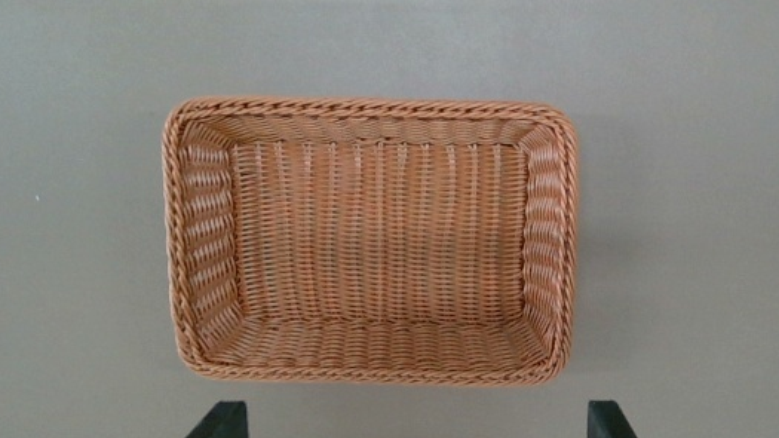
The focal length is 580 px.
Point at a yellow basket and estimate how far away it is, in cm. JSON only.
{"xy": [356, 241], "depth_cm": 53.5}
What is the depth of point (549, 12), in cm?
51.4
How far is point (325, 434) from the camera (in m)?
0.562
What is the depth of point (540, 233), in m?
0.508
